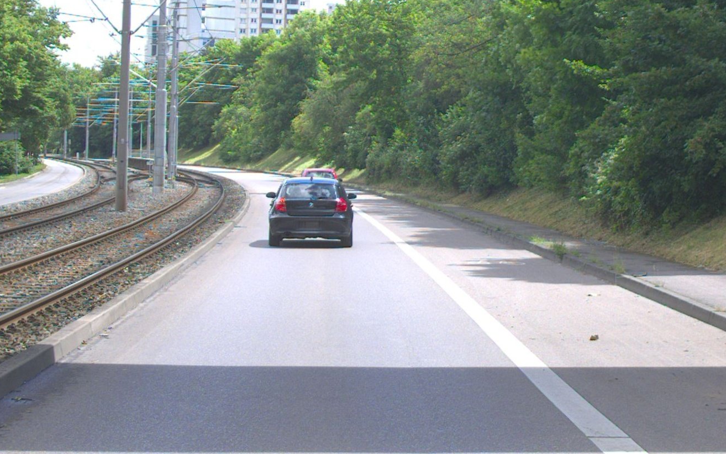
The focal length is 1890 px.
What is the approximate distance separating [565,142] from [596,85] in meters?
7.76

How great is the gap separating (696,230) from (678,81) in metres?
3.42

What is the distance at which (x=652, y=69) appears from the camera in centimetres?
3374

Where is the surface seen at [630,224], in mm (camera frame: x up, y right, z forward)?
(41, 5554, 39210)

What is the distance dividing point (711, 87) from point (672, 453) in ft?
68.7

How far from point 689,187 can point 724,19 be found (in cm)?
385

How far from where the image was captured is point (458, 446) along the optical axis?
11153 millimetres

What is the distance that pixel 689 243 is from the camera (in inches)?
1311

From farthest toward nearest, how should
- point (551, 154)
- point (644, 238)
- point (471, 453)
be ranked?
point (551, 154) → point (644, 238) → point (471, 453)

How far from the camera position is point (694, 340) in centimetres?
1848

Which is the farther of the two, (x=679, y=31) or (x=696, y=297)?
(x=679, y=31)

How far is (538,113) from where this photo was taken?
58821 millimetres

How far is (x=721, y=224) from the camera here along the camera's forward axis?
3315 centimetres

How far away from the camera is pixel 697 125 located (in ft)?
105

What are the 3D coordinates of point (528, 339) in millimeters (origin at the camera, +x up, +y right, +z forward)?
(-1087, 1604, 18368)

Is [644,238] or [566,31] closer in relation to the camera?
[644,238]

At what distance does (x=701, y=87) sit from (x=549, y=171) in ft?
64.7

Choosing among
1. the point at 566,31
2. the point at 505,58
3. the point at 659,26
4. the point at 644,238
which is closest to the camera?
the point at 659,26

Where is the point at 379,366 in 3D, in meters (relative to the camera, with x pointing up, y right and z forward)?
(-1.16, 0.14, 15.97)

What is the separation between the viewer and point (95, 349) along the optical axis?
16.9 metres

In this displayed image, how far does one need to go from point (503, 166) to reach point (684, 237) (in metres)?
31.9

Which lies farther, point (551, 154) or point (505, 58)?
point (505, 58)

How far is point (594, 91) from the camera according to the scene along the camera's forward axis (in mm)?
44049
